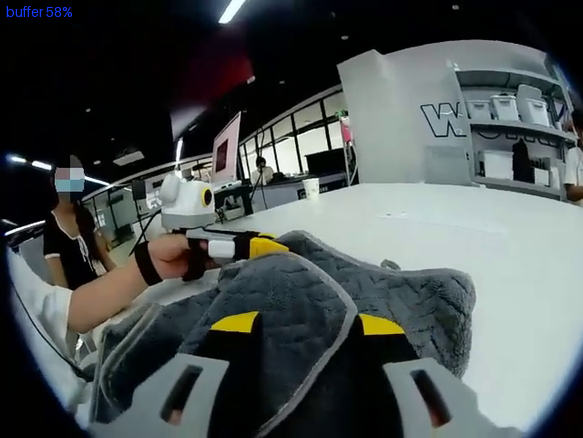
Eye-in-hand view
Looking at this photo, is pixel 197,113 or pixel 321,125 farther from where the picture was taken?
Pixel 321,125

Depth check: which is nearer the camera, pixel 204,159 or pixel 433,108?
Pixel 433,108

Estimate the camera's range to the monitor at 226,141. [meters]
0.65 metres

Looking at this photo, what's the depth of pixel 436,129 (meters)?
1.74 metres

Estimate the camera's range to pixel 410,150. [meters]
2.06 metres

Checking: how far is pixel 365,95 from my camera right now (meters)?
2.11 metres

